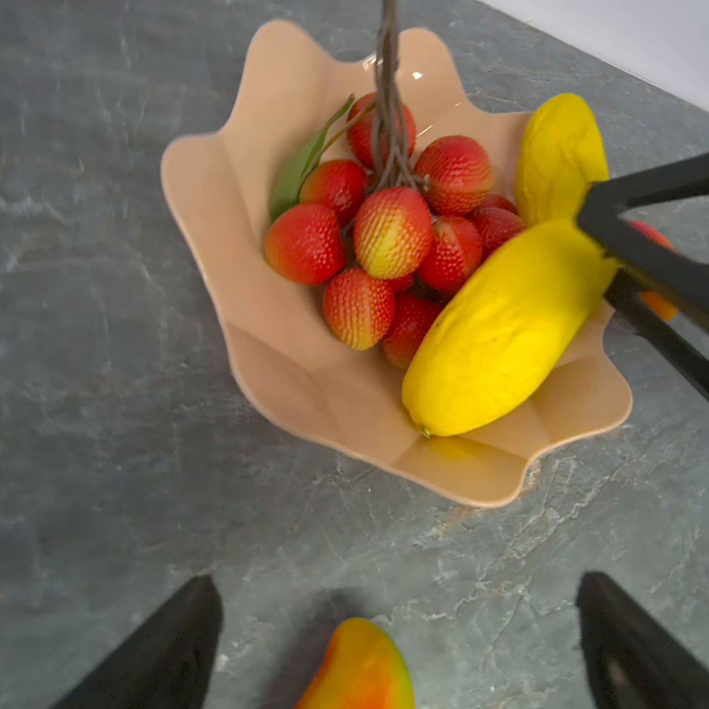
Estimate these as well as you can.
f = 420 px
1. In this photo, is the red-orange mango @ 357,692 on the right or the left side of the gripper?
left
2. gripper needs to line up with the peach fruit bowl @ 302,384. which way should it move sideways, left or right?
left
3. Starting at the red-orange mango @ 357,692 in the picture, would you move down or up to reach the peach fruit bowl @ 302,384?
up
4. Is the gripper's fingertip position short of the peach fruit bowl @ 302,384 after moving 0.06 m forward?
yes
